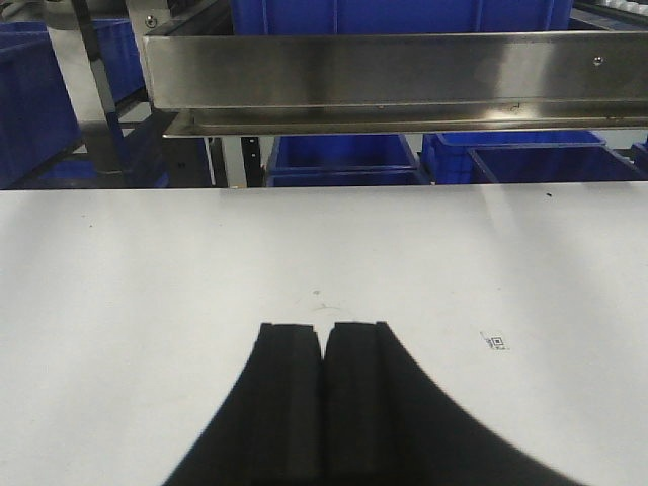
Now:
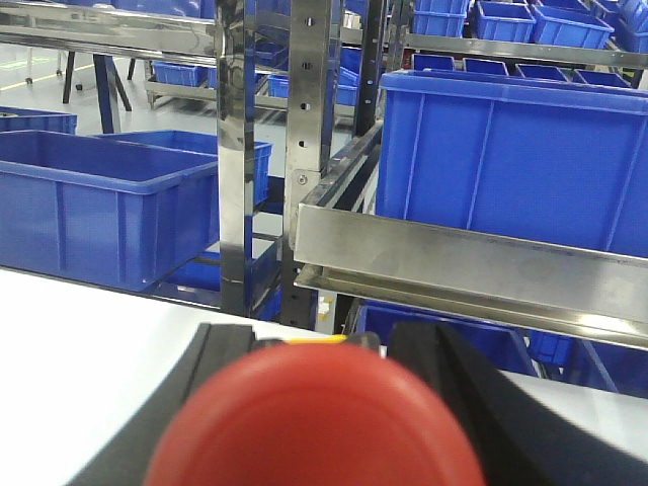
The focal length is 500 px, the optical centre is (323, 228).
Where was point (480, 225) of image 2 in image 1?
[348, 28]
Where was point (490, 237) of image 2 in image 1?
[360, 38]
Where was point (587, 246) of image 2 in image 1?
[459, 31]
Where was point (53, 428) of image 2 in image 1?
out of view
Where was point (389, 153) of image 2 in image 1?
out of view
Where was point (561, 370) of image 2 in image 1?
hidden
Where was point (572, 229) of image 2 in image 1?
[442, 14]
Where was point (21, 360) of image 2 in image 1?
out of view
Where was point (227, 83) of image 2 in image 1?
out of view
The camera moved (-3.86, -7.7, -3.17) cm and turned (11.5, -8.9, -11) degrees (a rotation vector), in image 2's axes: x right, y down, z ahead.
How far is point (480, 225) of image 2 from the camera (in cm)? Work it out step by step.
Match in image 1: (348, 28)
Lens distortion: small
With the camera's turn undone = (348, 28) rotated by (-11.5, 8.9, 11) degrees = (451, 149)
Shift in y = 149 - 225 = -76 px
Pixels from centre = 149 - 228 = -79 px
Depth = (focal length · move down - pixels from centre · move ahead) / shift = (500 · (-7.7) - (-79) · (-3.17)) / (-76) = (-3850 - 250.43) / (-76) = -4100.43 / (-76) = 54.0 cm
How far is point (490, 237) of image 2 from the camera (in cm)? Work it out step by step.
Match in image 1: (360, 38)
Lens distortion: small
With the camera's turn undone = (360, 38) rotated by (-11.5, 8.9, 11) degrees = (461, 159)
Shift in y = 159 - 237 = -78 px
Pixels from centre = 159 - 228 = -69 px
Depth = (focal length · move down - pixels from centre · move ahead) / shift = (500 · (-7.7) - (-69) · (-3.17)) / (-78) = (-3850 - 218.73) / (-78) = -4068.73 / (-78) = 52.2 cm
